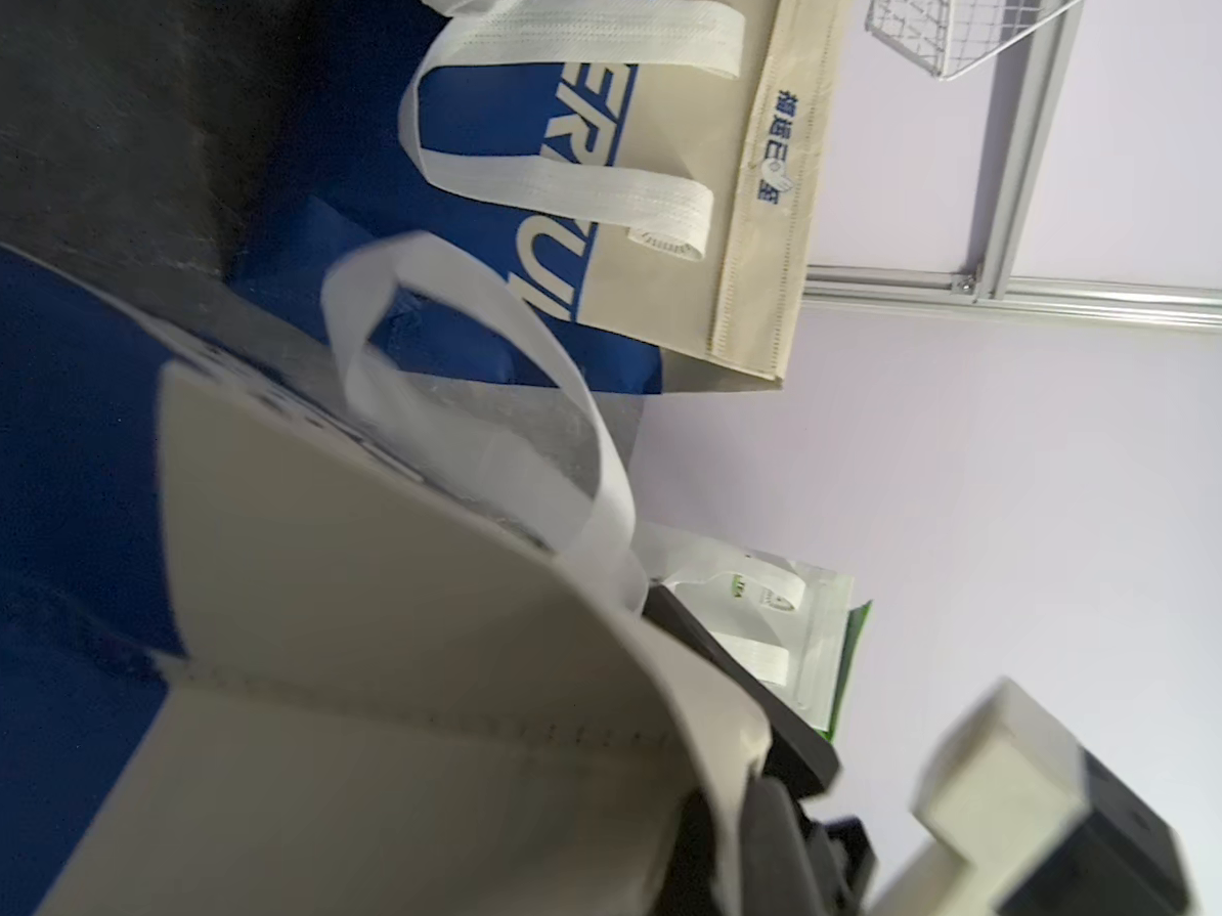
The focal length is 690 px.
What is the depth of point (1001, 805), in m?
0.12
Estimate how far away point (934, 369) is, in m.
0.83
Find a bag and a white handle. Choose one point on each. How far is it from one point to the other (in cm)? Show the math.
Bag: at (621, 121), depth ≈ 29.5 cm
White handle: at (533, 27), depth ≈ 28.7 cm
Difference in the image plane ≈ 4.9 cm
Depth difference = 29.5 − 28.7 = 0.8 cm
Distance = √(difference in the image plane² + depth difference²) = √(4.9² + 0.8²) = 5.0 cm
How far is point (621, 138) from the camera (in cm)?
29.3
